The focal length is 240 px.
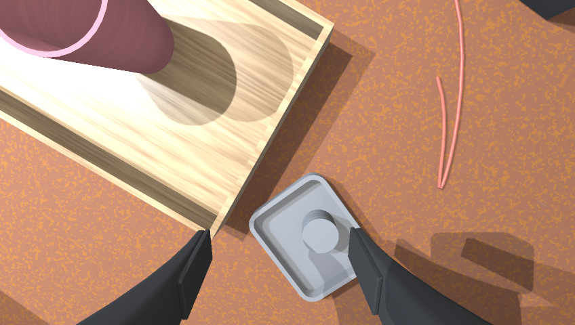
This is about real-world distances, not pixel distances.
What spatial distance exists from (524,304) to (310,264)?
20.3cm

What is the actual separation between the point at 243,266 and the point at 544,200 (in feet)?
0.916

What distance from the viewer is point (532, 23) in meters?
0.193

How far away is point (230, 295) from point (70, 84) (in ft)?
0.821

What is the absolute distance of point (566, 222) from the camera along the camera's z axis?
211 millimetres

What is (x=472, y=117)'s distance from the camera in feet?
0.672

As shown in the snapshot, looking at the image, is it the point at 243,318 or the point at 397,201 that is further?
the point at 243,318

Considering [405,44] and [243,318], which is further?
[243,318]

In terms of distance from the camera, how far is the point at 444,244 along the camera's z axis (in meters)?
0.220

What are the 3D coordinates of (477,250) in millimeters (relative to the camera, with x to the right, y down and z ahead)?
(174, 81, 219)

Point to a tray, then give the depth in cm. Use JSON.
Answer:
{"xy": [289, 242], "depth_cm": 22.5}

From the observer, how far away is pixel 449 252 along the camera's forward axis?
0.723ft

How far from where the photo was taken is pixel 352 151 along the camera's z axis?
0.214m

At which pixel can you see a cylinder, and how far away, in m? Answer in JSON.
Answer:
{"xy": [319, 231], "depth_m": 0.197}

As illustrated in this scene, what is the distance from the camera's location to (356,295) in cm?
23.1

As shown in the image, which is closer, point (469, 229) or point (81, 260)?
point (469, 229)

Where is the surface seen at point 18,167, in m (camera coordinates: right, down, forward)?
(-0.265, 0.005, 0.235)

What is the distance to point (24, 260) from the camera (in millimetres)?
247

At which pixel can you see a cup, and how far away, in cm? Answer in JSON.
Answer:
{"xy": [105, 45], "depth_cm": 14.0}

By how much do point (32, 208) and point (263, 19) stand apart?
0.292 m
